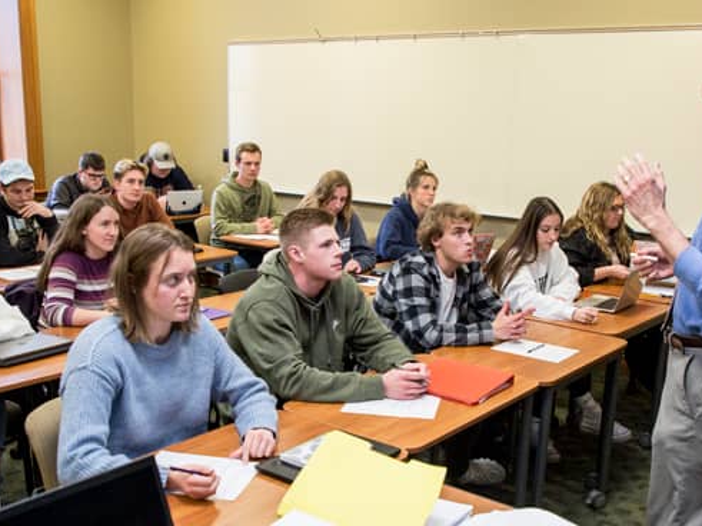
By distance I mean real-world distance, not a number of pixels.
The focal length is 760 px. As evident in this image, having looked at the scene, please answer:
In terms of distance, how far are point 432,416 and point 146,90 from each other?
608 cm

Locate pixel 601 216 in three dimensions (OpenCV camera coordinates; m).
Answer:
(1.39, -0.26, 4.16)

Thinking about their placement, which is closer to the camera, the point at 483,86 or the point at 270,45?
the point at 483,86

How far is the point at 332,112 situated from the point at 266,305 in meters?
3.93

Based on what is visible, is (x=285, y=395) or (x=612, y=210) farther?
(x=612, y=210)

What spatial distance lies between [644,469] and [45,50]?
5959mm

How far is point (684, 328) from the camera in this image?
1.94 meters

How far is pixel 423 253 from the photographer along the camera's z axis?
298 cm

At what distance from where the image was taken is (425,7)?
537 centimetres

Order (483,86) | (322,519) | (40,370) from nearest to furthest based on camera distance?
(322,519) < (40,370) < (483,86)

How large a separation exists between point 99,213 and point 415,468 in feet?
6.73

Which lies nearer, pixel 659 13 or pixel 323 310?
pixel 323 310

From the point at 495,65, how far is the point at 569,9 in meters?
0.59

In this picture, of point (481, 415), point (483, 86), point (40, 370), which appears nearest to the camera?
point (481, 415)

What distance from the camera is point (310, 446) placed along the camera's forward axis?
178 centimetres

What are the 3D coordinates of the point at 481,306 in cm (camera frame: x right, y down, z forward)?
(53, 18, 310)

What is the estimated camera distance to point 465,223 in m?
2.86

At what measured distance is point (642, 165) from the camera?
5.89ft

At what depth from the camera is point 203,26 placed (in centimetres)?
680

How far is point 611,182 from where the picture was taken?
15.0 ft

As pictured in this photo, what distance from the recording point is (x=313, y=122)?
6.11 m

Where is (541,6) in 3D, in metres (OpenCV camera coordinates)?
(1.22, -1.65, 4.84)

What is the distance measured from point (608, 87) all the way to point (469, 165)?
1.08 meters
